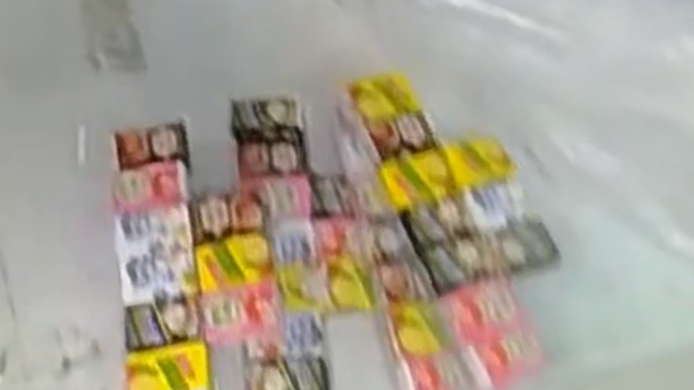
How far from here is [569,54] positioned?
40.2 cm

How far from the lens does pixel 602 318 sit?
0.387m

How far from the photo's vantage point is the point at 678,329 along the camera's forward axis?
0.389m

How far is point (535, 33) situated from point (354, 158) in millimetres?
87

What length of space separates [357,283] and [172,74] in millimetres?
110

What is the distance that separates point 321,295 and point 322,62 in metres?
0.095

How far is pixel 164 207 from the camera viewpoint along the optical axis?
14.29 inches

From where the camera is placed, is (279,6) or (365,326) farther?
(279,6)

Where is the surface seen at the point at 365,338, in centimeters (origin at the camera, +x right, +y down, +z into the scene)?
(0.6, 4.7, 35.6)

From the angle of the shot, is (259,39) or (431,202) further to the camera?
(259,39)

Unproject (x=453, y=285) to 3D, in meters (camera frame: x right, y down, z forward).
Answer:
(0.035, 0.030, 0.354)

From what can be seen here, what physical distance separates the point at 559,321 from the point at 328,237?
8.9 centimetres

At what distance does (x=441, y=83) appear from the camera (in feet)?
1.311

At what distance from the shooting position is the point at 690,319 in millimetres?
391

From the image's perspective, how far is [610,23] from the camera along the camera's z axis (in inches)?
16.32

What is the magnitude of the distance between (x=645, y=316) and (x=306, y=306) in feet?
0.408

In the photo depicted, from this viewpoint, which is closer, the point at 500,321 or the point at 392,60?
the point at 500,321

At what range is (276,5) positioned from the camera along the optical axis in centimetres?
41.6

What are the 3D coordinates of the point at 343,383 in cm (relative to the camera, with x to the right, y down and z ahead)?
(-0.1, 6.2, 35.2)

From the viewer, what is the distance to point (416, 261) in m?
0.362

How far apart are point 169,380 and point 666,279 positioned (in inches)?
7.24
